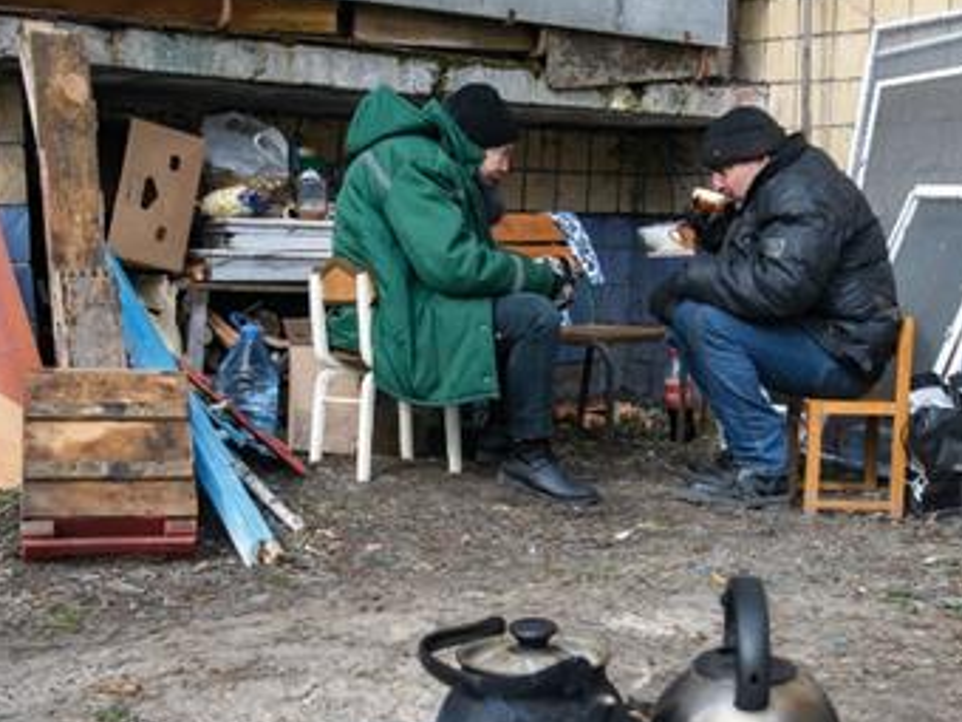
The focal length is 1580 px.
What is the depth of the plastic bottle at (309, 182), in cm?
712.9
